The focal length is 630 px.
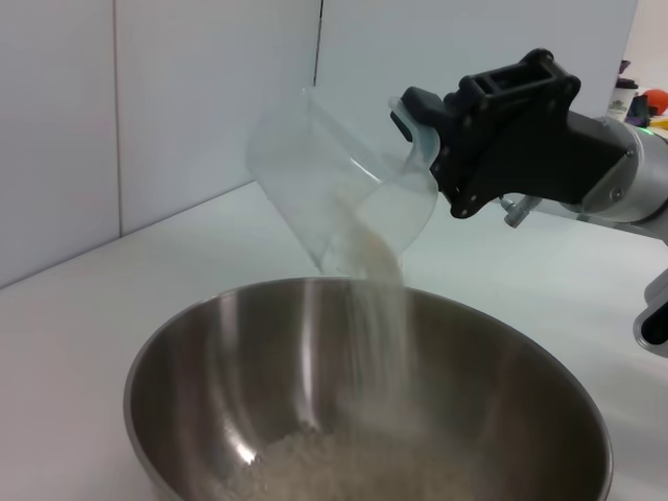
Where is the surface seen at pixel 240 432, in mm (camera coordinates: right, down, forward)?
(-50, 104, 370)

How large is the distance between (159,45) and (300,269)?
0.841 ft

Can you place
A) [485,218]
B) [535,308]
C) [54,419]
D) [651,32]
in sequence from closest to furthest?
[54,419] → [535,308] → [485,218] → [651,32]

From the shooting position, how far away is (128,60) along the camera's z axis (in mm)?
588

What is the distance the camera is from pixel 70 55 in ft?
1.733

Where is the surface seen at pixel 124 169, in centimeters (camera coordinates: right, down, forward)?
(-19.7, -8.1, 62.2)

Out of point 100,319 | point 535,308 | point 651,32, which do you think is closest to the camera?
point 100,319

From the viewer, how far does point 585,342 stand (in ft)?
1.782

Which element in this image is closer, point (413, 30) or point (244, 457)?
point (244, 457)

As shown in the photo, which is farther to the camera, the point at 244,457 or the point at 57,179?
the point at 57,179

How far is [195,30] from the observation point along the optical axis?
66.4 cm

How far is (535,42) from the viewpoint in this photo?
80.9 centimetres

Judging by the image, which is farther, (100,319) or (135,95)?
(135,95)

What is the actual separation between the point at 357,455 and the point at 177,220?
0.404 meters

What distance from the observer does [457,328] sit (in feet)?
1.292

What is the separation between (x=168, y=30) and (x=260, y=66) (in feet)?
0.612

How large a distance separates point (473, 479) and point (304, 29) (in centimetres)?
68.0

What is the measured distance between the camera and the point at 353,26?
899mm

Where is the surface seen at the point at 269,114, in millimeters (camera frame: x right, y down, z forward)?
(-76, -186, 849)

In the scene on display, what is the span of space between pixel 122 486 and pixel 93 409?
0.237ft

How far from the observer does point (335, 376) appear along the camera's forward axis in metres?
0.409

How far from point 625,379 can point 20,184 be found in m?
0.502

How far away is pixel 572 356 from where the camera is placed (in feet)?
1.708
